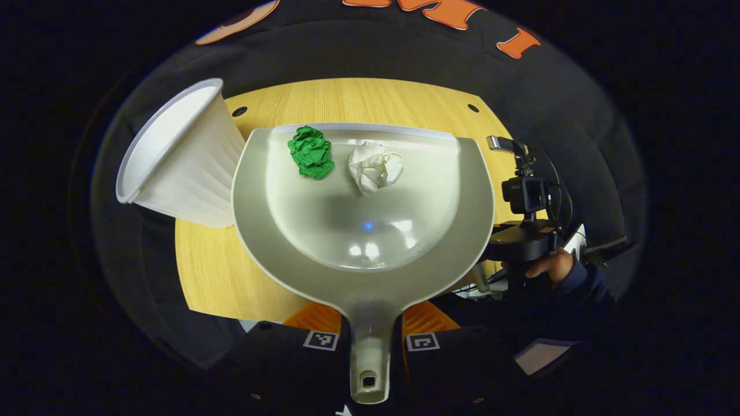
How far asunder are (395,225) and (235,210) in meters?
0.122

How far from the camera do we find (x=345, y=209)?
146 millimetres

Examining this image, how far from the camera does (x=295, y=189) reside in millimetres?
144

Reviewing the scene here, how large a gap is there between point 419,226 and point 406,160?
6.6 centimetres

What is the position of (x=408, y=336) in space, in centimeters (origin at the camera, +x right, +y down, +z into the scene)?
(1.8, 6.6, 6.5)

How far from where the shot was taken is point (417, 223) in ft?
0.482

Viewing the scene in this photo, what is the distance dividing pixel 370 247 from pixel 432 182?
0.264 ft

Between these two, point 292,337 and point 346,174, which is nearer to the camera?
point 292,337

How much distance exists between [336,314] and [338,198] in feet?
0.321

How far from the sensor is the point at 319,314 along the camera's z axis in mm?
88

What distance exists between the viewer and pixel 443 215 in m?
0.148

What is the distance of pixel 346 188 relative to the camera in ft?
0.487

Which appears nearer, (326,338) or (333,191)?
(326,338)

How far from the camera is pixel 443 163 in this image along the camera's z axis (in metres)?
0.155

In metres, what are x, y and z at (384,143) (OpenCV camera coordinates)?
(0.014, -0.067, 0.153)

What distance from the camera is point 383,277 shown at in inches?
4.94

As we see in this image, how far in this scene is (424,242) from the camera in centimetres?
14.2

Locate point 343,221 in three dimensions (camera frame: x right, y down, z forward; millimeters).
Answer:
(-20, 10, 144)

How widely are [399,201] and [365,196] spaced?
0.028 m

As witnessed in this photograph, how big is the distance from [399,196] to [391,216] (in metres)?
0.020

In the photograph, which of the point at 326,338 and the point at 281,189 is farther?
the point at 281,189
